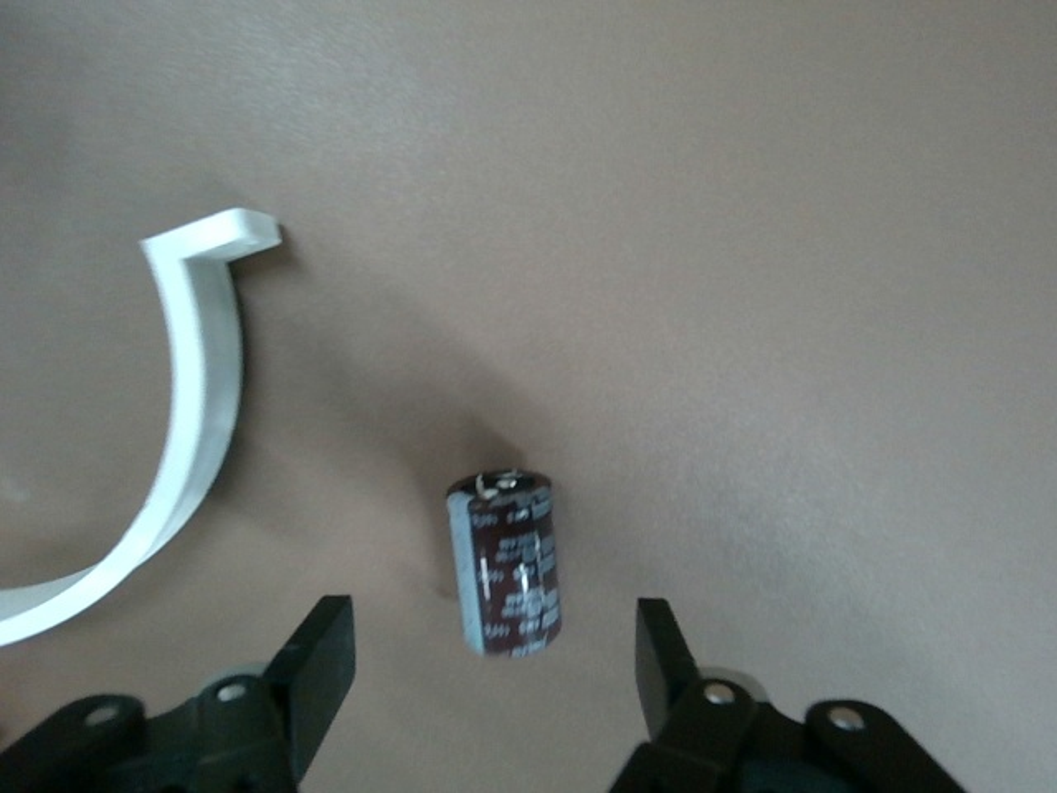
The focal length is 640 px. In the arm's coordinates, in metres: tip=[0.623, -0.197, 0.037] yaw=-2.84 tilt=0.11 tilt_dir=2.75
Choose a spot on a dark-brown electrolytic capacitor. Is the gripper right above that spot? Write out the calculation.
Dark-brown electrolytic capacitor: pixel (509, 564)
Where the gripper would land: (492, 617)
Gap right in the picture ≈ 0.006 m
Gap up in the picture ≈ 0.016 m
Picture right, in the arm's axes = (cos(yaw), sin(yaw)) = (cos(-2.84), sin(-2.84)) = (-0.955, -0.297)
Picture up, in the arm's axes = (-sin(yaw), cos(yaw)) = (0.297, -0.955)
Move = gap right · picture right + gap up · picture up = 0.006 · (-0.955, -0.297) + 0.016 · (0.297, -0.955) = (-0.001, -0.017) m
Goal = tip + move = (0.623, -0.197) + (-0.001, -0.017) = (0.622, -0.214) m
Length of the move = √((-0.001)² + (-0.017)²) = 0.017 m
Lined up (within 0.02 m)? 0.017 < 0.02, so yes
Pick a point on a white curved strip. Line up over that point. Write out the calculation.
White curved strip: pixel (182, 430)
Where the gripper would land: (492, 617)
Gap right in the picture ≈ -0.076 m
Gap up in the picture ≈ 0.057 m
Picture right, in the arm's axes = (cos(yaw), sin(yaw)) = (cos(-2.84), sin(-2.84)) = (-0.955, -0.297)
Picture up, in the arm's axes = (-sin(yaw), cos(yaw)) = (0.297, -0.955)
Move = gap right · picture right + gap up · picture up = -0.076 · (-0.955, -0.297) + 0.057 · (0.297, -0.955) = (0.090, -0.032) m
Goal = tip + move = (0.623, -0.197) + (0.090, -0.032) = (0.713, -0.229) m
Length of the move = √(0.090² + (-0.032)²) = 0.096 m
Lined up before the move (within 0.02 m)? 0.096 ≥ 0.02, so no
